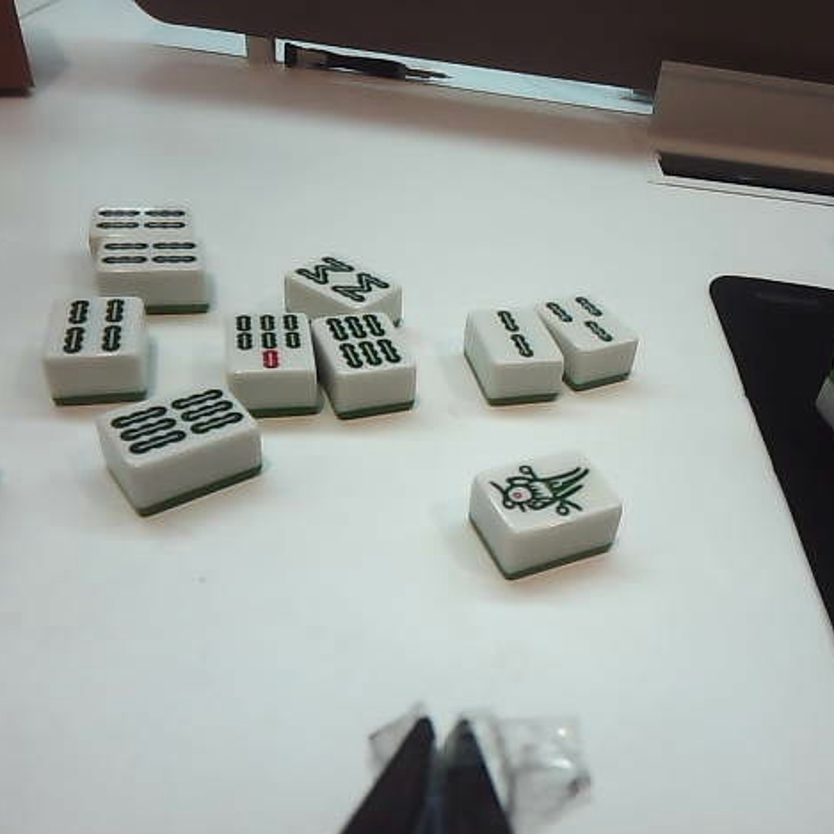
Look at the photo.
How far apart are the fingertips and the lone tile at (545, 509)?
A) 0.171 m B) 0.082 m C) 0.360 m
A
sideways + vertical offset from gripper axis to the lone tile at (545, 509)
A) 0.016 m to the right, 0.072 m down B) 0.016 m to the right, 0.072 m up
A
